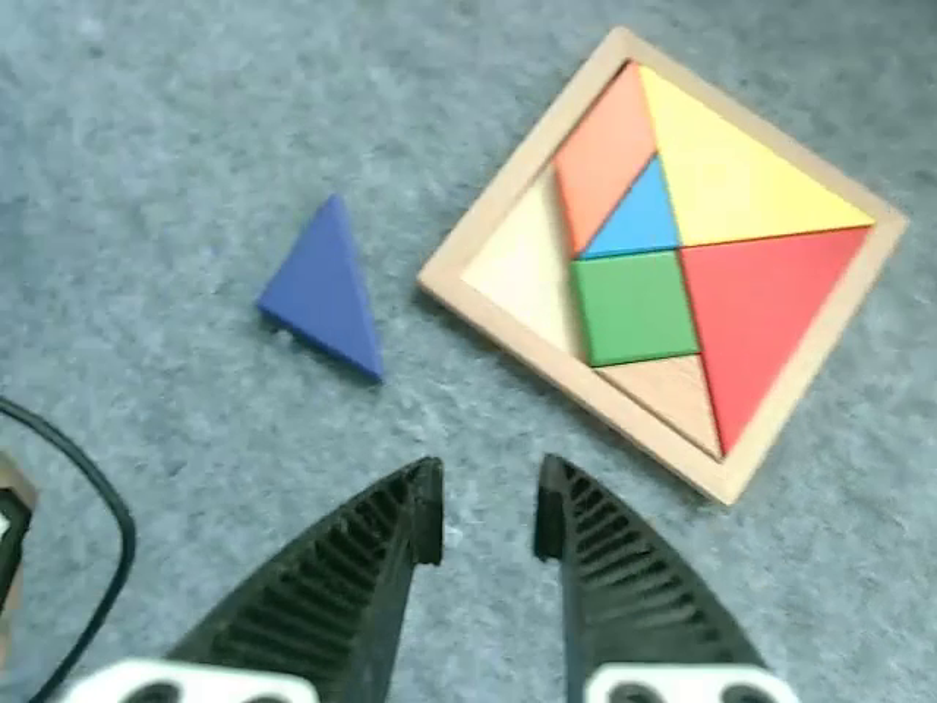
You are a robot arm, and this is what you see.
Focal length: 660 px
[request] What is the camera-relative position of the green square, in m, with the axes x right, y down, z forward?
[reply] (0.048, -0.019, 0.214)
